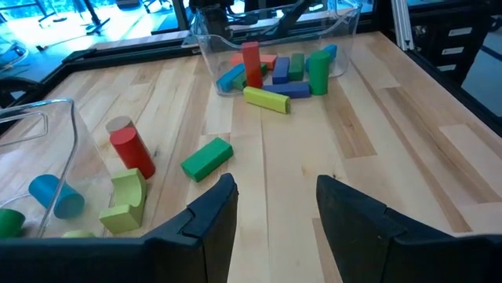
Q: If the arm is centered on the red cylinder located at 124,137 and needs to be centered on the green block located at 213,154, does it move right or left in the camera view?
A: right
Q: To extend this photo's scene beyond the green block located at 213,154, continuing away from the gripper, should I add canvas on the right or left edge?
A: left
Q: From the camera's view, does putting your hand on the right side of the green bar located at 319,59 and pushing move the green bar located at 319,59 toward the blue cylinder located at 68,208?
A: yes
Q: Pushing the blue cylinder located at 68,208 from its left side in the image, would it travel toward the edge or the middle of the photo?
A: the middle
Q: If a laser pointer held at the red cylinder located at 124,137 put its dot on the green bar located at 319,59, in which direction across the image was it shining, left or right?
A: right
